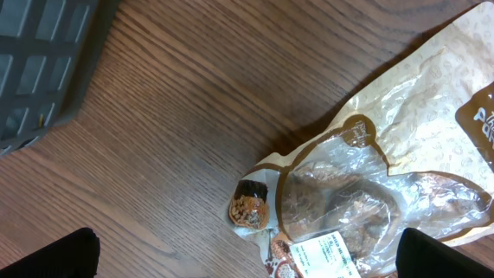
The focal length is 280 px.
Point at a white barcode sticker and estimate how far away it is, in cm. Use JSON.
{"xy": [322, 257], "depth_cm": 20.9}
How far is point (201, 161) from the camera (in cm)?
24.2
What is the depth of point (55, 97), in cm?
20.4
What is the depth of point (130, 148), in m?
0.254
